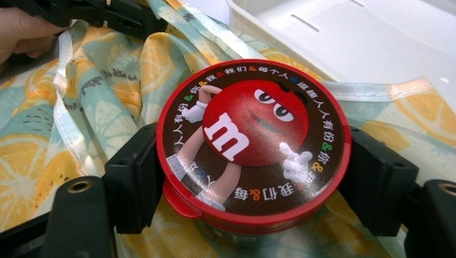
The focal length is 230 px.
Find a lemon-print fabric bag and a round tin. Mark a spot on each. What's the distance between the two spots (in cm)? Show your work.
Lemon-print fabric bag: pixel (77, 104), depth ≈ 11.3 cm
Round tin: pixel (254, 142), depth ≈ 7.0 cm
Gap in the image plane ≈ 8.2 cm
Depth gap = 11.3 - 7.0 = 4.3 cm
Straight-line distance = √(gap in the image plane² + depth gap²) = √(8.2² + 4.3²) = 9.3 cm
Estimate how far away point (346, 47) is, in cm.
20.1
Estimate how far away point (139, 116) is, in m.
0.138
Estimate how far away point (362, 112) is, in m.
0.093
